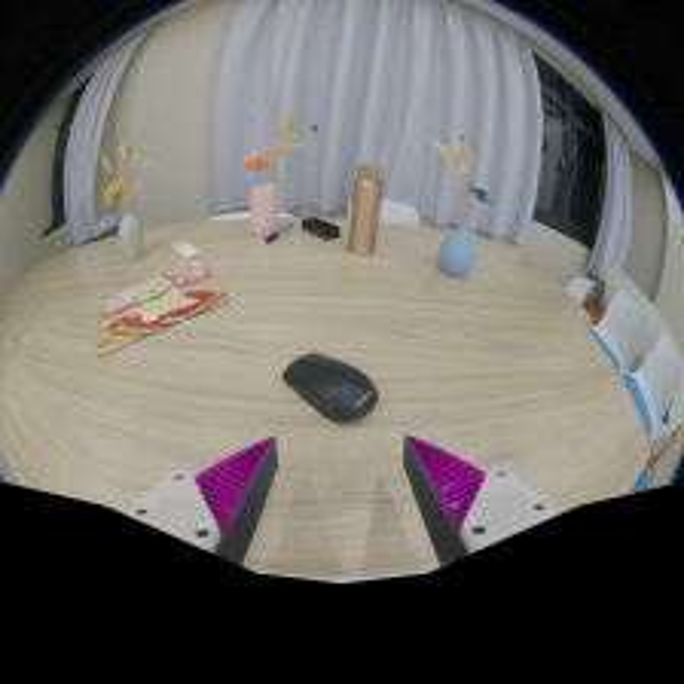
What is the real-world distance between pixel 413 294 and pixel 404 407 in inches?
10.35

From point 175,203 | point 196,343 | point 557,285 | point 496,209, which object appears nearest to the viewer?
point 196,343

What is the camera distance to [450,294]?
19.84 inches

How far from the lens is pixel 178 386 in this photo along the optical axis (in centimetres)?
27.4

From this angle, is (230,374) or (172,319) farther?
(172,319)

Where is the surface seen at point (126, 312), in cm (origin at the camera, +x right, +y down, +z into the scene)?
(-39.1, -5.1, 36.2)

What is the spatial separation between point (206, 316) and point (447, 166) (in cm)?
119.0

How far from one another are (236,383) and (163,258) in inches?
19.29

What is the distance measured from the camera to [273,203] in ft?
1.932

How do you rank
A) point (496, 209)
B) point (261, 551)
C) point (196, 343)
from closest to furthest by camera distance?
point (261, 551) < point (196, 343) < point (496, 209)

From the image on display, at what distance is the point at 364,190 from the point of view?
19.67 inches

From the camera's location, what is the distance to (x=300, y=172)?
1028mm

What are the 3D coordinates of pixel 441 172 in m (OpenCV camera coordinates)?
(0.467, -0.797, 1.015)

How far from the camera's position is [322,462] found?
0.757 feet

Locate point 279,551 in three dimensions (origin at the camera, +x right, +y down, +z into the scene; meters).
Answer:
(-0.051, 0.170, 0.160)

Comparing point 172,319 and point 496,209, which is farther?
point 496,209

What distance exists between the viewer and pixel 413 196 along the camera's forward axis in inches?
44.72

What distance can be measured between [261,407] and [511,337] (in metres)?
0.427

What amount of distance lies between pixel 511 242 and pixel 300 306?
149.8cm

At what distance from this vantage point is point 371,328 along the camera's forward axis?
394mm

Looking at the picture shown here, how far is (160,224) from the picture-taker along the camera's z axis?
109.6 cm

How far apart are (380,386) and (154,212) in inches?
58.70

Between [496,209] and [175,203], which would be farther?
[496,209]
